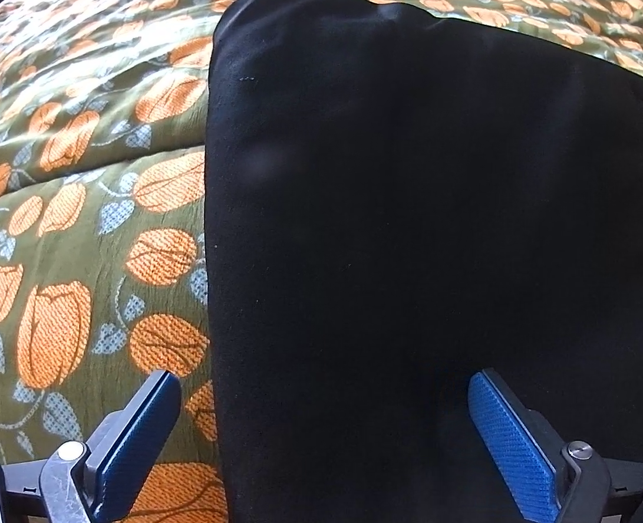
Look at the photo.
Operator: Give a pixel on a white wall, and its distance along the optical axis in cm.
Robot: I can't see the white wall here.
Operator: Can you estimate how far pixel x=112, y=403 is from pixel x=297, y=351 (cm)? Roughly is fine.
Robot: Measured point to point, pixel x=297, y=351 and pixel x=112, y=403 are 8 cm apart.
